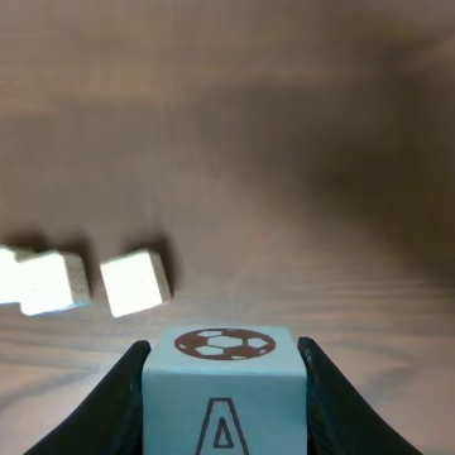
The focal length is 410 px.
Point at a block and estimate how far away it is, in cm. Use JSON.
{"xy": [223, 372], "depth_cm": 7.5}
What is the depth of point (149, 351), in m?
0.087
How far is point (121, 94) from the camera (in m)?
0.287
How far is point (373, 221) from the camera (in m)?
0.255
